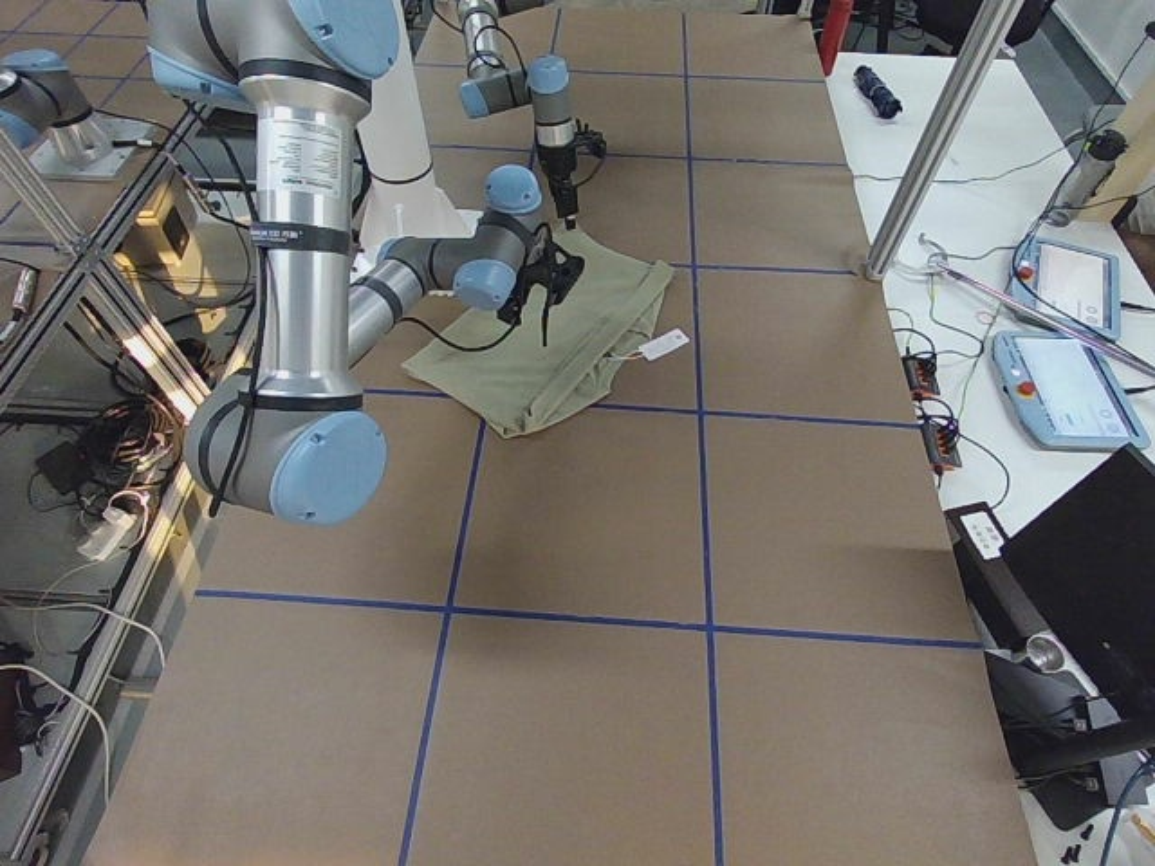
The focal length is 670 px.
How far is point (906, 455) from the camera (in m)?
1.18
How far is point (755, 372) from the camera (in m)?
1.29
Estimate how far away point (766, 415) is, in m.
1.23
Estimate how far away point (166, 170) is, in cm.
179.5
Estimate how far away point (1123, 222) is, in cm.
175.8
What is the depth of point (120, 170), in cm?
168.3
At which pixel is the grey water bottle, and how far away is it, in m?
(1105, 147), 1.565 m
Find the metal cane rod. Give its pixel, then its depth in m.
(1031, 307), 1.477 m
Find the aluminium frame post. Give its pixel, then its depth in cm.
(993, 27), 101.3 cm
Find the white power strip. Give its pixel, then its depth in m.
(96, 543), 1.832 m
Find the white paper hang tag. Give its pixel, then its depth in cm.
(665, 343), 132.8 cm
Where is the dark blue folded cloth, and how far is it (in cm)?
(870, 85), 202.8 cm
